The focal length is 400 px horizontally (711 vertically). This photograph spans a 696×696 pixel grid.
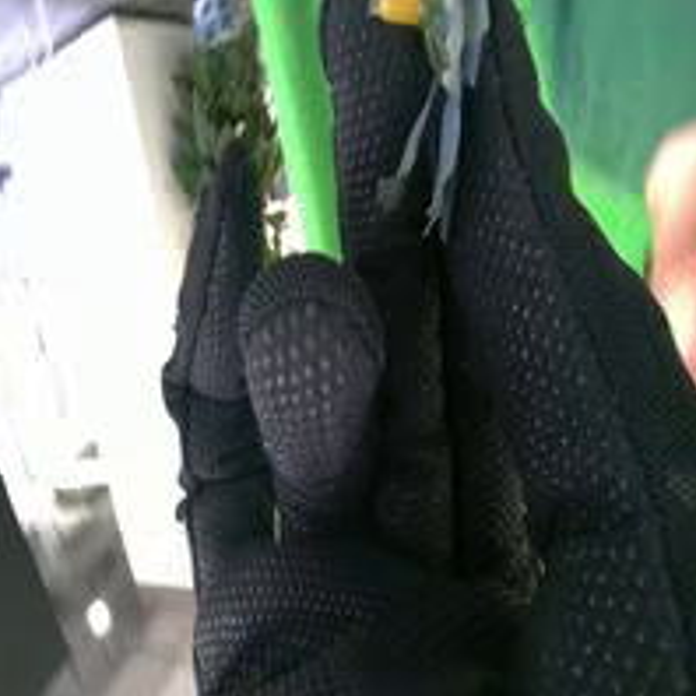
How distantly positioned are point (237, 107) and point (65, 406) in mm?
1591

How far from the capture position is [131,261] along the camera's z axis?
2209mm

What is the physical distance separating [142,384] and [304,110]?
64.23 inches

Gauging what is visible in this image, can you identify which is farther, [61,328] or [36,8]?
[61,328]

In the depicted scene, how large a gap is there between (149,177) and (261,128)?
23.48 inches

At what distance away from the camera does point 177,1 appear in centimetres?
206.5

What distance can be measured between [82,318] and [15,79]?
75.4 cm

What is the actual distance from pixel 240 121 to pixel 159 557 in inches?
64.63

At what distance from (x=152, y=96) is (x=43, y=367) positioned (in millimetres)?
1286

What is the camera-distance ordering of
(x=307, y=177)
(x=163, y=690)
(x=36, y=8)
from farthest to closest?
(x=163, y=690) → (x=36, y=8) → (x=307, y=177)

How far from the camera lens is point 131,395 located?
7.853 feet

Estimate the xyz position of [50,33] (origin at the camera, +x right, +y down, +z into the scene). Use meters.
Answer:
(-1.360, -0.811, 1.885)

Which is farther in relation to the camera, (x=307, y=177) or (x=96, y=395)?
(x=96, y=395)

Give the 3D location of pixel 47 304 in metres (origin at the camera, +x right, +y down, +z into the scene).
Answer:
(-1.798, -0.147, 2.447)

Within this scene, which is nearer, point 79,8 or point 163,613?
point 79,8

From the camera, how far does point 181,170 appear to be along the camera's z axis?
2240mm

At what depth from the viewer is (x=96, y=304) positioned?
2333 mm

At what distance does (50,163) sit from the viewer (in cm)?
221.8

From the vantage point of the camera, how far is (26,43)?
189.9 centimetres

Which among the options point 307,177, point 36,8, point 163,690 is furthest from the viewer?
point 163,690

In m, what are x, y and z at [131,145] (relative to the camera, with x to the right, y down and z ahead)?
(-1.095, -0.577, 2.066)

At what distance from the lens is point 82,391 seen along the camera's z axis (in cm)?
251.7

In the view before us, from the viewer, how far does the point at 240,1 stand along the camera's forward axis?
200.3cm
